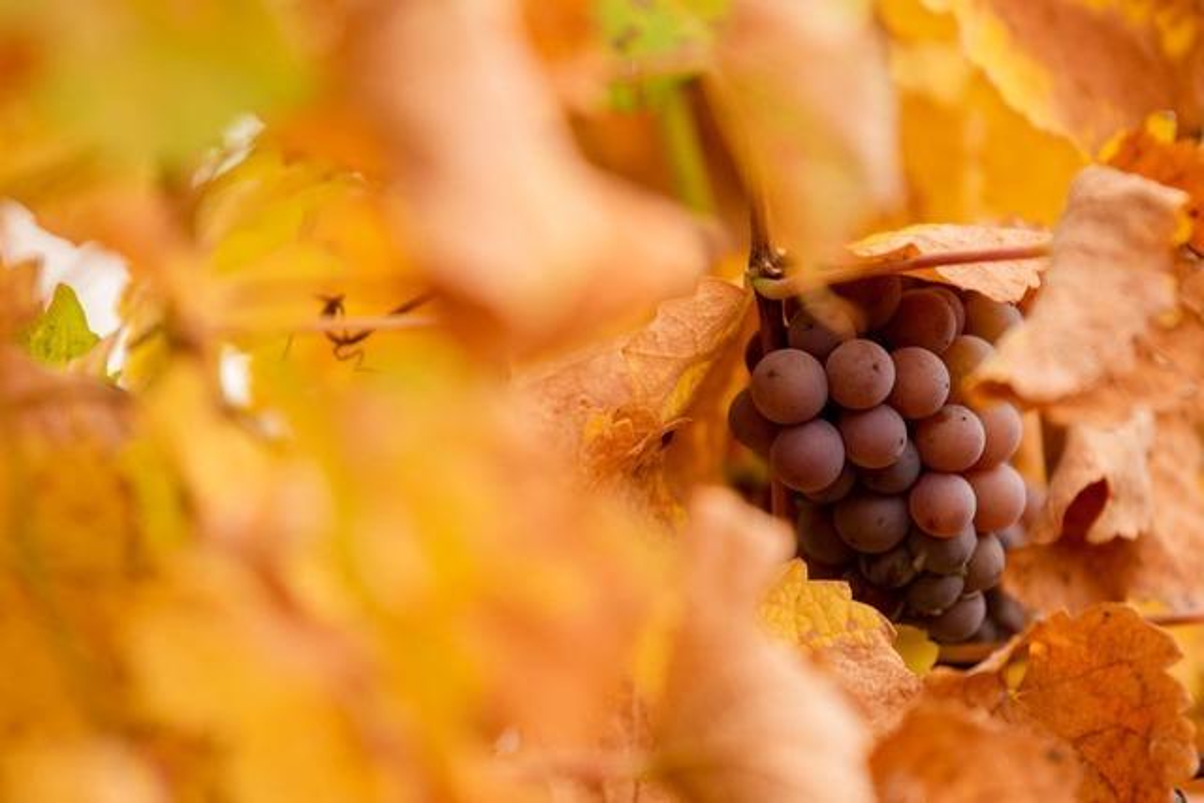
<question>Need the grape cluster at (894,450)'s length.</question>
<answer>Roughly 7.4 centimeters.</answer>
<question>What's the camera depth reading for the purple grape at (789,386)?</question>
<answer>46.8 centimeters or so.</answer>
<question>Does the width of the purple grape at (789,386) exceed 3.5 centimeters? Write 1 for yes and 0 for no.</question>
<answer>0</answer>
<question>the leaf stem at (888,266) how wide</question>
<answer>I'd say 0.2 centimeters.</answer>
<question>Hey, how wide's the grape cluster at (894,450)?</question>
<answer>4.8 centimeters wide.</answer>
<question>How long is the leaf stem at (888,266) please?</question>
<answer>My estimate is 5.5 centimeters.</answer>
